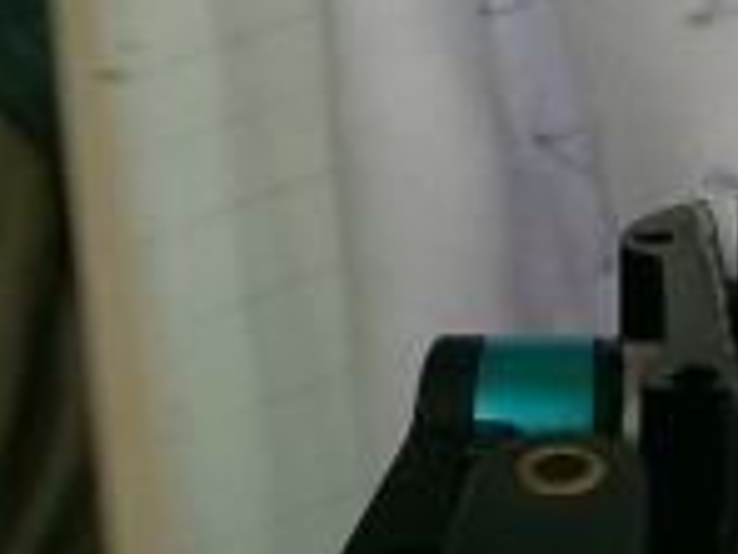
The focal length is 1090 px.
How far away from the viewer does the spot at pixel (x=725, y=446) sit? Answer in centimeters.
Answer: 7.6 cm
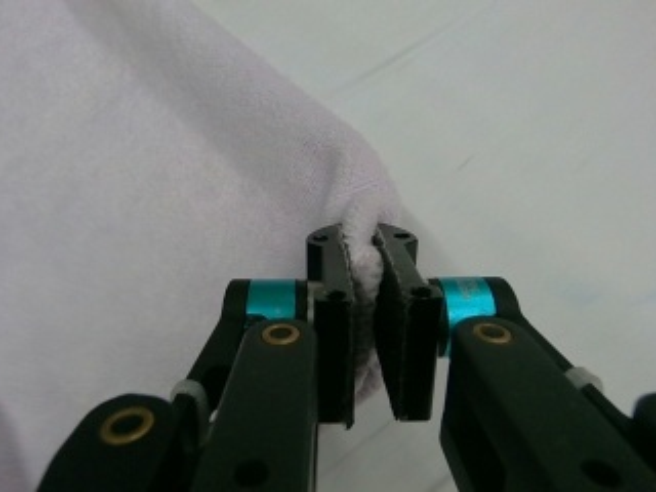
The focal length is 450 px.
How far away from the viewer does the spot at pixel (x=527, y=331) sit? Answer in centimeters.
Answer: 7.5 cm
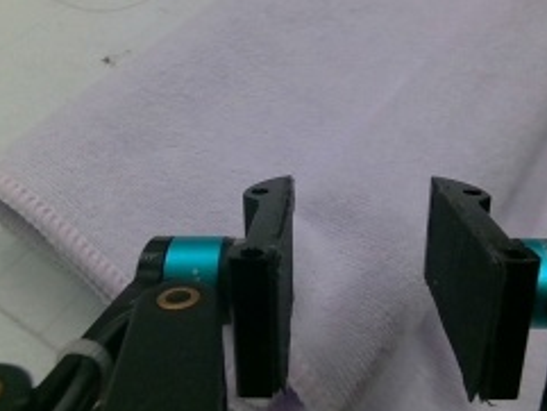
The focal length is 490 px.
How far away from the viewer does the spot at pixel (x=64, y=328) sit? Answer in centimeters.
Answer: 15.0 cm
